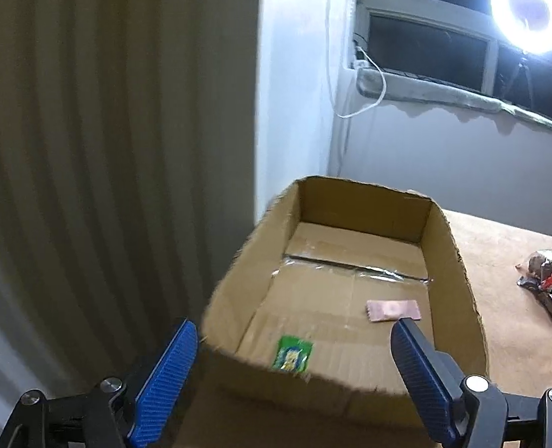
the point at (322,435) depth from viewpoint: 6.3 inches
pink candy pixel: (394,310)
the tan-covered table seen at (512,341) to the point at (256,129) dist: 11.7 inches
est. distance the point at (106,14) to the point at (531,399): 13.2 inches
camera depth of the open cardboard box seen at (365,208): 14.1 inches
dist the green candy seen at (295,354) to the point at (402,362): 5.1 inches
